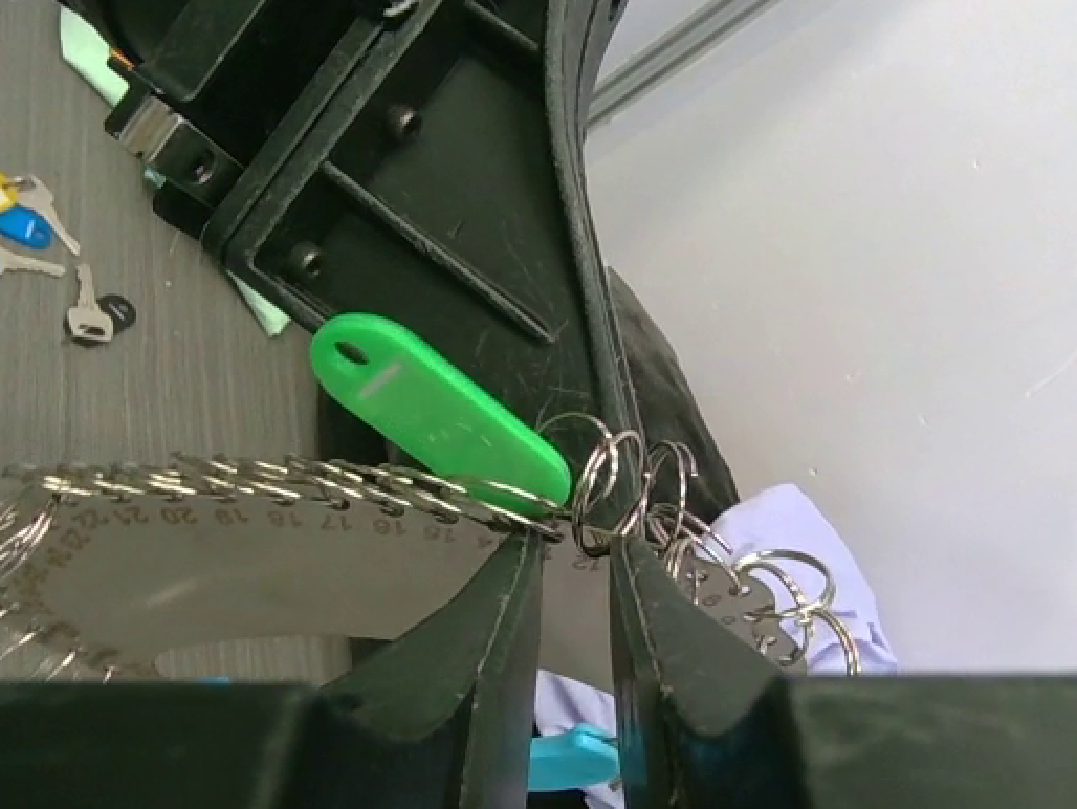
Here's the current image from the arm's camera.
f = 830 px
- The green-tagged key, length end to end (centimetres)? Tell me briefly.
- Estimated 5.0 cm.
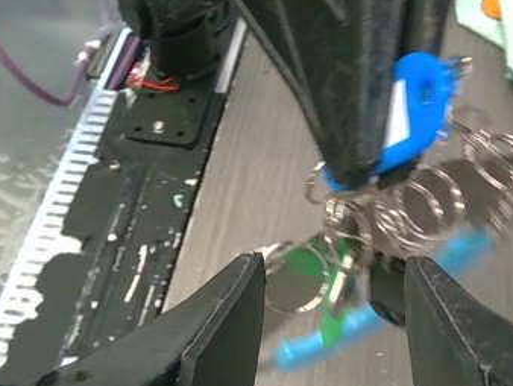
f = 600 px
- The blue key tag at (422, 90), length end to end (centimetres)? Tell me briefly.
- Estimated 2.3 cm.
